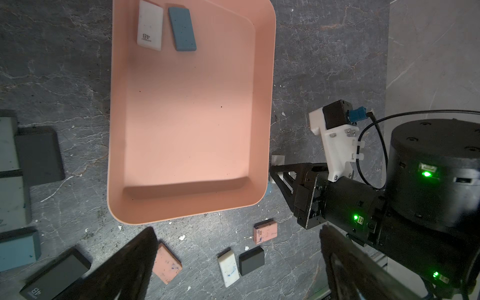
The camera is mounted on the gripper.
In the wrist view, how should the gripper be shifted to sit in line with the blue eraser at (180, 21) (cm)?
left 7.1 cm, up 12.0 cm

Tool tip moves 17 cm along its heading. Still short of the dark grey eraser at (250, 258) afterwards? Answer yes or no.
no

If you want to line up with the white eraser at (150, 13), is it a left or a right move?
left

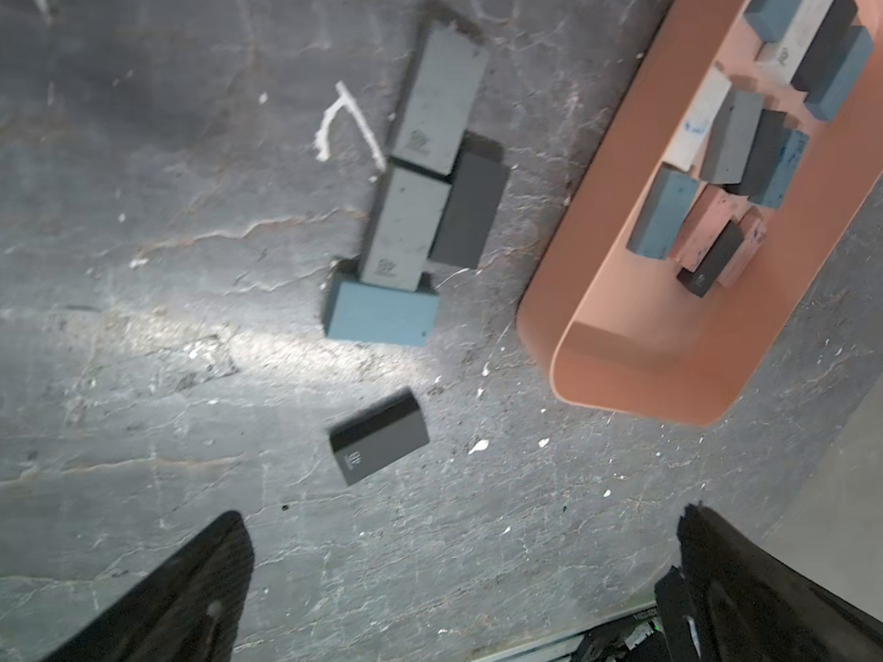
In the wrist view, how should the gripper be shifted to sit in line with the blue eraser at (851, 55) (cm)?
right 22.1 cm, up 8.6 cm

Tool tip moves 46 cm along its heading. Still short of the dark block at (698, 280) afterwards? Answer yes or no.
no

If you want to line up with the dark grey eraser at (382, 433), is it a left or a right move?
left

